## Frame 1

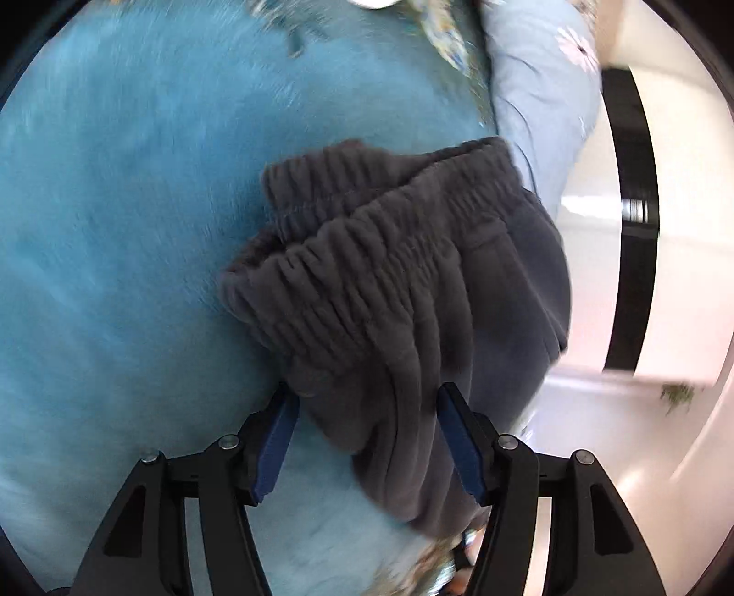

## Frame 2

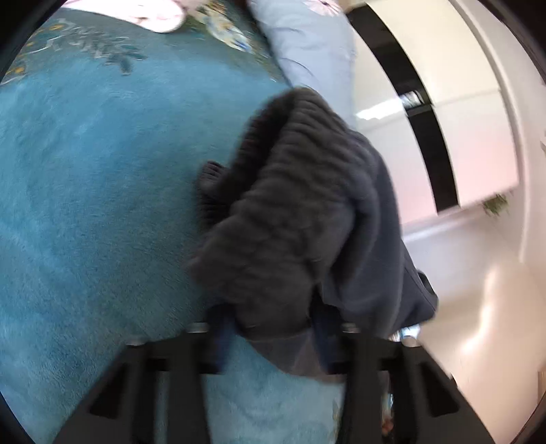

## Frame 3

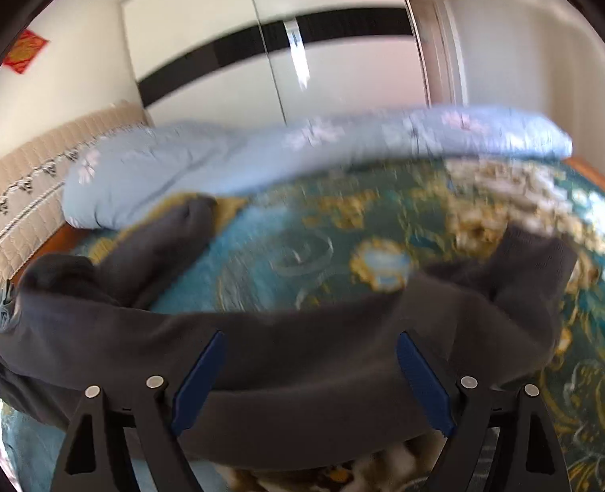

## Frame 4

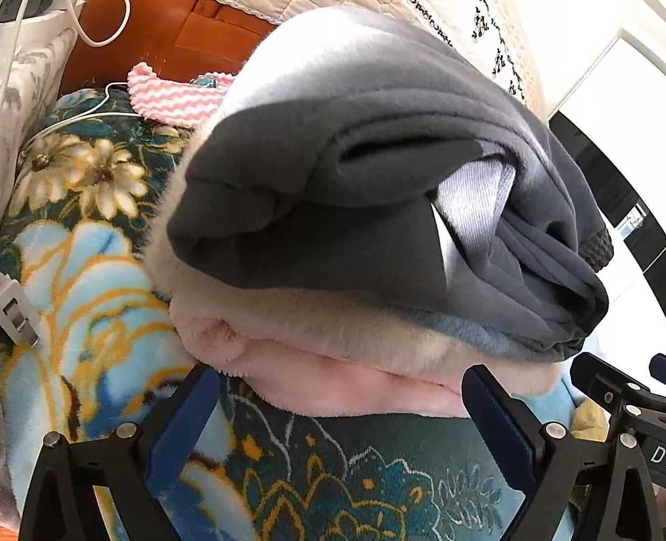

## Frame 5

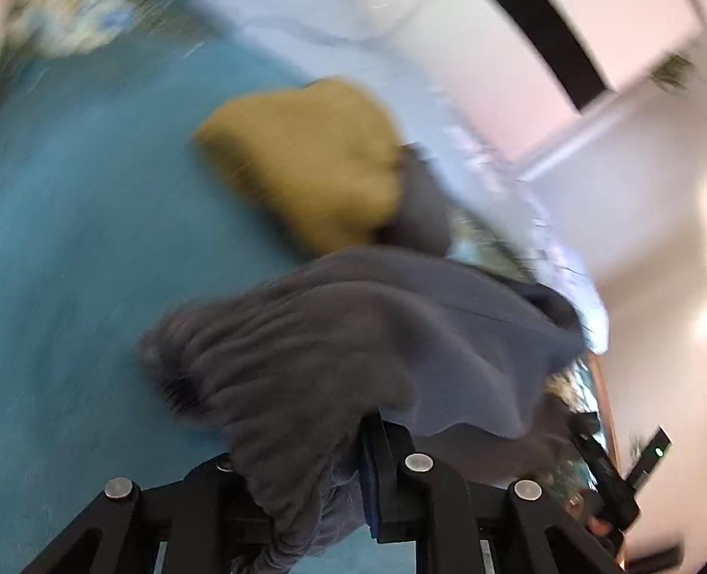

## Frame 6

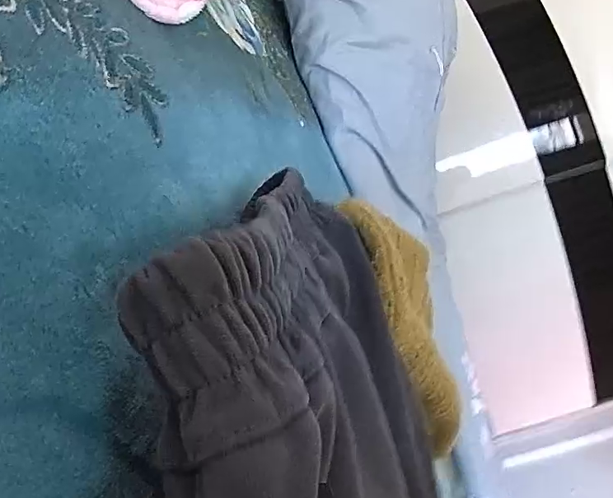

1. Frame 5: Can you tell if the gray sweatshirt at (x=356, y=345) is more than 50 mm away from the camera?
yes
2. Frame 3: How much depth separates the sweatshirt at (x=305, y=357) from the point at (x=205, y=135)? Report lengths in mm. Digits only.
783
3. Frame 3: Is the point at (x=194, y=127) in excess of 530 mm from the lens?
yes
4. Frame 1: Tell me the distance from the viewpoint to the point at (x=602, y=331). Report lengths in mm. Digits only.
1336
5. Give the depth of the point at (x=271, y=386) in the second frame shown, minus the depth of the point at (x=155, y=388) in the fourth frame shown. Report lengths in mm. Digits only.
50
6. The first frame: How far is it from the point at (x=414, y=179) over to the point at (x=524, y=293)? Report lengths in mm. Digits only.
69
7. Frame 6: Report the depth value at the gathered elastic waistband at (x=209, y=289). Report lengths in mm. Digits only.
108
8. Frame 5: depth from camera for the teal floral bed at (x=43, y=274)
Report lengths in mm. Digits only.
158
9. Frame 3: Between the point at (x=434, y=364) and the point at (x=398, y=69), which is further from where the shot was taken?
point at (x=398, y=69)
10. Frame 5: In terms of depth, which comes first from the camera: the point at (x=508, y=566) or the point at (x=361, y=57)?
point at (x=508, y=566)
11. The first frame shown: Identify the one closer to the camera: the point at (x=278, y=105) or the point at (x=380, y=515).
point at (x=278, y=105)
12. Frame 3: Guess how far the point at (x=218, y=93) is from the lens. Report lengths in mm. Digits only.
1331
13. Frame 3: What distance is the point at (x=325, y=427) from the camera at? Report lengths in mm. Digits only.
97
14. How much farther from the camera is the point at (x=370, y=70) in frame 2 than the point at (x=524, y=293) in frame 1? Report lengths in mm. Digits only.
945
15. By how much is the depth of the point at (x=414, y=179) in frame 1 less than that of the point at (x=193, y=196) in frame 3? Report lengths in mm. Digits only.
375
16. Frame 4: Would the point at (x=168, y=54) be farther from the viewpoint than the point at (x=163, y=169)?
yes
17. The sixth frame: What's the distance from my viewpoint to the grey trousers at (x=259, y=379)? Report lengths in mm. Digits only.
104
